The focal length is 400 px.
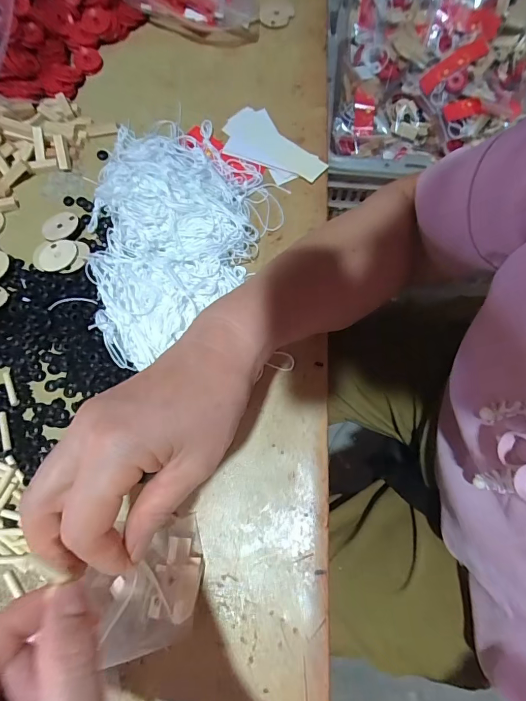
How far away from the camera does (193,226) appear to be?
0.342 m

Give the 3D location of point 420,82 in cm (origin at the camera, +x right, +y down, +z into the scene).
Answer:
(21.2, -36.2, 52.5)

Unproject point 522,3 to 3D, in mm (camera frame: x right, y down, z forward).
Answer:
(352, -471, 523)

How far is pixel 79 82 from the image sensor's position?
40.3 centimetres

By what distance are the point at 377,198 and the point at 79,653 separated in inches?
13.48

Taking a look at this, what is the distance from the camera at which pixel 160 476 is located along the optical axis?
198 millimetres

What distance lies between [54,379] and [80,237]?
0.132 metres

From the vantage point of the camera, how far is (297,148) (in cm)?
38.1

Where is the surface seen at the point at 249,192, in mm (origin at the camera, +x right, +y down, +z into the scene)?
(-12, -149, 372)

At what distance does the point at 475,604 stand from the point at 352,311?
289 mm

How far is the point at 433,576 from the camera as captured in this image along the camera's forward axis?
40.0cm

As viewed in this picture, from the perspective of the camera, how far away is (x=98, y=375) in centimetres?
32.8

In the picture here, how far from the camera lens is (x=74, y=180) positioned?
0.389 meters

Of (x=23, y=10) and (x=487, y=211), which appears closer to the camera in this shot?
(x=487, y=211)

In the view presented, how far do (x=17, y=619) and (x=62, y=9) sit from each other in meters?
0.513

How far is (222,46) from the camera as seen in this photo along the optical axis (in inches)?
15.78

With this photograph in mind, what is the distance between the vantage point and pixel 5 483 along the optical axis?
31.3 cm

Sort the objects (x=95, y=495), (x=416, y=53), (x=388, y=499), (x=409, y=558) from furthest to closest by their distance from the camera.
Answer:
1. (x=416, y=53)
2. (x=388, y=499)
3. (x=409, y=558)
4. (x=95, y=495)

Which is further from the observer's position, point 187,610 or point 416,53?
point 416,53

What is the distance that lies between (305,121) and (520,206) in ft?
0.732

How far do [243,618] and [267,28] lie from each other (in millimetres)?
526

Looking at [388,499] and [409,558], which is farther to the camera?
[388,499]

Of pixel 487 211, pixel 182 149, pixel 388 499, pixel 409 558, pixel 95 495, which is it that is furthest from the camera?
pixel 388 499
